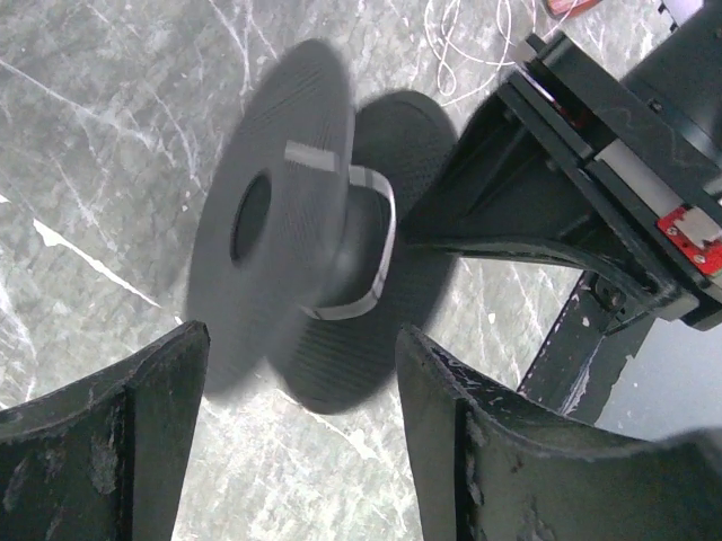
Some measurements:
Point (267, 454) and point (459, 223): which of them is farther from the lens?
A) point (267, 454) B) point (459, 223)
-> A
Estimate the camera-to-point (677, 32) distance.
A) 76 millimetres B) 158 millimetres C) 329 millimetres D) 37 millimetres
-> B
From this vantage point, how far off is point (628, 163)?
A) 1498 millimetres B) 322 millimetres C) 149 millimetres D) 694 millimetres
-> C
